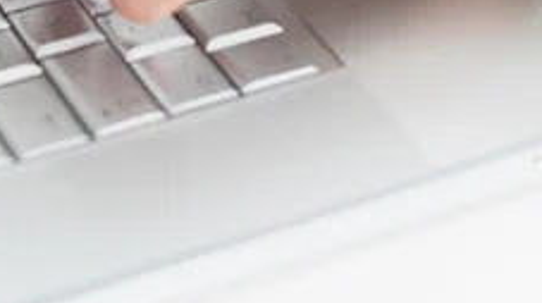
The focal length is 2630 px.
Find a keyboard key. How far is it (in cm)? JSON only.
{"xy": [103, 91], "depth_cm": 54.7}
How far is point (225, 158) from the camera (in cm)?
53.5
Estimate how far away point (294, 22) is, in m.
0.57
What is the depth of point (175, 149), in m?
0.54
